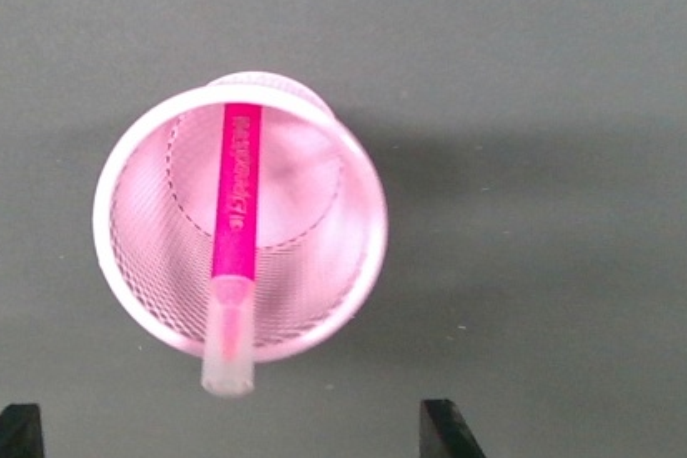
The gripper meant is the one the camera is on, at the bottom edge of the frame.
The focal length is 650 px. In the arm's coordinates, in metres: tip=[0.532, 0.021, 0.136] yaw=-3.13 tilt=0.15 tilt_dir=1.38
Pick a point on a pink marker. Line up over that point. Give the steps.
Pink marker: at (230, 313)
Going straight down, the gripper lands at: (243, 383)
Error right in the image ~ -0.005 m
Error up in the image ~ 0.016 m
Image right, in the arm's axes = (cos(yaw), sin(yaw)) = (cos(-3.13), sin(-3.13)) = (-1.000, -0.012)
Image up, in the arm's axes = (-sin(yaw), cos(yaw)) = (0.012, -1.000)
Move = error right * image right + error up * image up = -0.005 * (-1.000, -0.012) + 0.016 * (0.012, -1.000) = (0.005, -0.016) m
New position = tip + move = (0.532, 0.021) + (0.005, -0.016) = (0.537, 0.005) m
Length of the move = sqrt(0.005**2 + (-0.016)**2) = 0.017 m
Lined up before the move (within 0.02 m)? 0.017 < 0.02, so yes
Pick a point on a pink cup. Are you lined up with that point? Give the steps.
Pink cup: at (323, 210)
Going straight down, the gripper lands at: (243, 383)
Error right in the image ~ 0.028 m
Error up in the image ~ 0.027 m
Image right, in the arm's axes = (cos(yaw), sin(yaw)) = (cos(-3.13), sin(-3.13)) = (-1.000, -0.012)
Image up, in the arm's axes = (-sin(yaw), cos(yaw)) = (0.012, -1.000)
Move = error right * image right + error up * image up = 0.028 * (-1.000, -0.012) + 0.027 * (0.012, -1.000) = (-0.028, -0.027) m
New position = tip + move = (0.532, 0.021) + (-0.028, -0.027) = (0.504, -0.006) m
Length of the move = sqrt((-0.028)**2 + (-0.027)**2) = 0.039 m
Lined up (within 0.02 m)? 0.039 >= 0.02, so no
